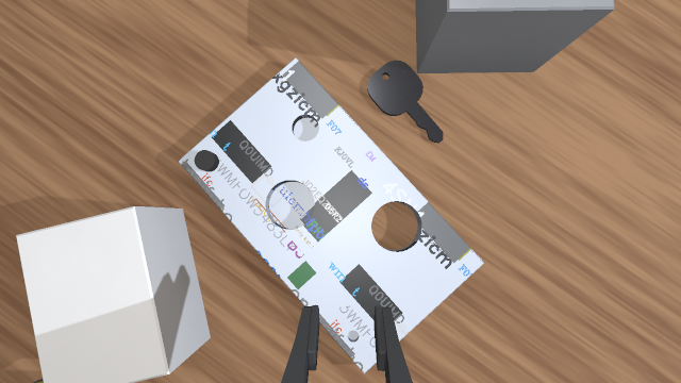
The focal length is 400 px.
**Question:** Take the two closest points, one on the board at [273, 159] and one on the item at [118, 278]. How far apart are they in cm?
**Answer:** Approx. 1.7 cm.

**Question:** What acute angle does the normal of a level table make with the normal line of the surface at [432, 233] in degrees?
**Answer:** Approx. 0 degrees.

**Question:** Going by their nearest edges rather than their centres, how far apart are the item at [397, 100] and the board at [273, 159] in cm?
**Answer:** Approx. 1.7 cm.

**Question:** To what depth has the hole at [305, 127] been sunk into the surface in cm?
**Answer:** Approx. 0.6 cm.

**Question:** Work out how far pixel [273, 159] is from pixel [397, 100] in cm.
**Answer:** Approx. 7.2 cm.

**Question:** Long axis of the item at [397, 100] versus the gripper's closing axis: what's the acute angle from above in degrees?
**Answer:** Approx. 50 degrees.

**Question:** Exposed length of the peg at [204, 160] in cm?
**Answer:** Approx. 0.7 cm.

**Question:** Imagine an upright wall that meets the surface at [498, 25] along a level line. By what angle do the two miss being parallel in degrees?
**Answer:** Approx. 0 degrees.

